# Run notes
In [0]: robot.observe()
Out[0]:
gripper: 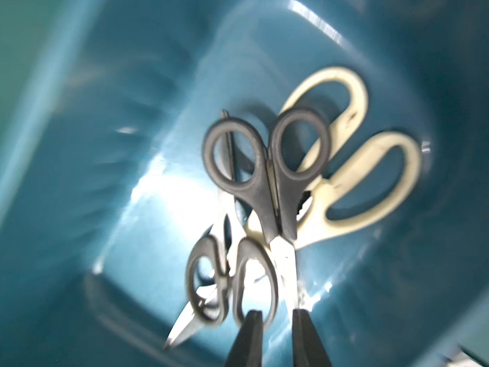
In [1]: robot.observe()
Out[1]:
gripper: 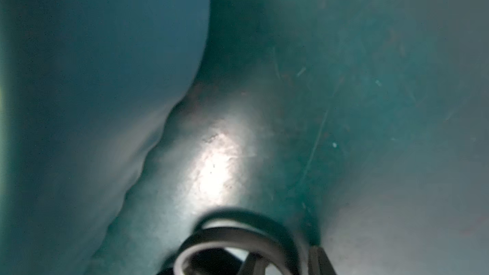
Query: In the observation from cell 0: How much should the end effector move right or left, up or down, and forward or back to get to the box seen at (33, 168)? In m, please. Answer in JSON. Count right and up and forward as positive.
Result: {"right_m": -0.087, "up_m": 0.056, "forward_m": 0.020}
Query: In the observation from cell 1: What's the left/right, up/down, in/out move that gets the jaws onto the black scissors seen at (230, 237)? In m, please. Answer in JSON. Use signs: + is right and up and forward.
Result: {"right_m": -0.018, "up_m": 0.015, "forward_m": 0.001}
